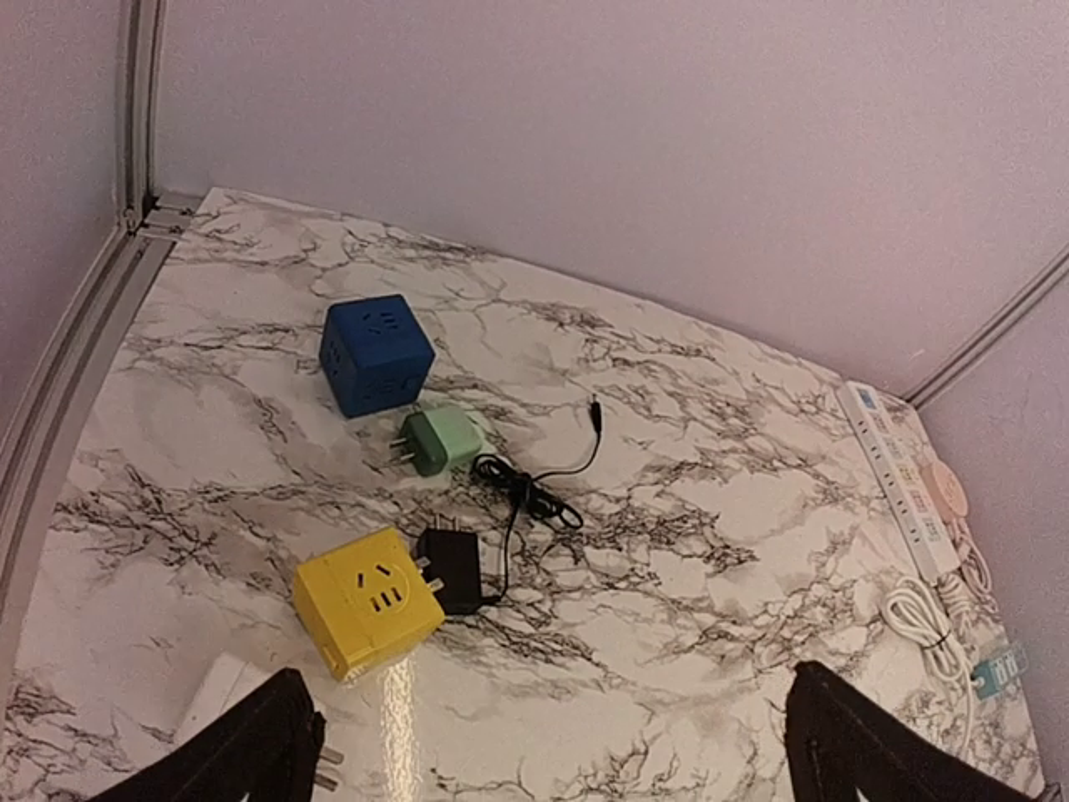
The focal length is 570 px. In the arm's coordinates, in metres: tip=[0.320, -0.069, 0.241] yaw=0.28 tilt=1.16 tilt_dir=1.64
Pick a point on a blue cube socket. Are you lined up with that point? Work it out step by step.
Blue cube socket: pixel (376, 355)
Going straight down, the gripper lands at: (365, 759)
Gap right in the picture ~ -0.038 m
Gap up in the picture ~ 0.238 m
Picture right, in the arm's axes = (cos(yaw), sin(yaw)) = (cos(0.28), sin(0.28)) = (0.961, 0.276)
Picture up, in the arm's axes = (-sin(yaw), cos(yaw)) = (-0.276, 0.961)
Move = gap right * picture right + gap up * picture up = -0.038 * (0.961, 0.276) + 0.238 * (-0.276, 0.961) = (-0.102, 0.218) m
Goal = tip + move = (0.320, -0.069) + (-0.102, 0.218) = (0.218, 0.149) m
Length of the move = sqrt((-0.102)**2 + 0.218**2) = 0.241 m
Lined up (within 0.02 m)? 0.241 >= 0.02, so no
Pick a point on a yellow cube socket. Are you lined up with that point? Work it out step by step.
Yellow cube socket: pixel (364, 602)
Going straight down, the gripper lands at: (365, 759)
Gap right in the picture ~ -0.017 m
Gap up in the picture ~ 0.076 m
Picture right, in the arm's axes = (cos(yaw), sin(yaw)) = (cos(0.28), sin(0.28)) = (0.961, 0.276)
Picture up, in the arm's axes = (-sin(yaw), cos(yaw)) = (-0.276, 0.961)
Move = gap right * picture right + gap up * picture up = -0.017 * (0.961, 0.276) + 0.076 * (-0.276, 0.961) = (-0.037, 0.068) m
Goal = tip + move = (0.320, -0.069) + (-0.037, 0.068) = (0.283, -0.001) m
Length of the move = sqrt((-0.037)**2 + 0.068**2) = 0.077 m
Lined up (within 0.02 m)? 0.077 >= 0.02, so no
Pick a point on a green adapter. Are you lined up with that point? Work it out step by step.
Green adapter: pixel (440, 438)
Going straight down, the gripper lands at: (365, 759)
Gap right in the picture ~ 0.019 m
Gap up in the picture ~ 0.208 m
Picture right, in the arm's axes = (cos(yaw), sin(yaw)) = (cos(0.28), sin(0.28)) = (0.961, 0.276)
Picture up, in the arm's axes = (-sin(yaw), cos(yaw)) = (-0.276, 0.961)
Move = gap right * picture right + gap up * picture up = 0.019 * (0.961, 0.276) + 0.208 * (-0.276, 0.961) = (-0.039, 0.205) m
Goal = tip + move = (0.320, -0.069) + (-0.039, 0.205) = (0.281, 0.136) m
Length of the move = sqrt((-0.039)**2 + 0.205**2) = 0.209 m
Lined up (within 0.02 m)? 0.209 >= 0.02, so no
